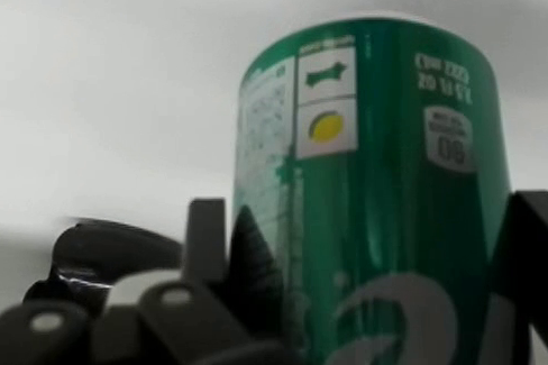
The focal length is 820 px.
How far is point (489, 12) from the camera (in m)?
0.218
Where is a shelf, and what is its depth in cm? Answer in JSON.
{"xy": [0, 36], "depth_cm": 25.5}
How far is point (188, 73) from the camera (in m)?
0.259
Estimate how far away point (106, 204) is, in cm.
34.8
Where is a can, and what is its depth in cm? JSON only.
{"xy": [375, 206], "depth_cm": 14.2}
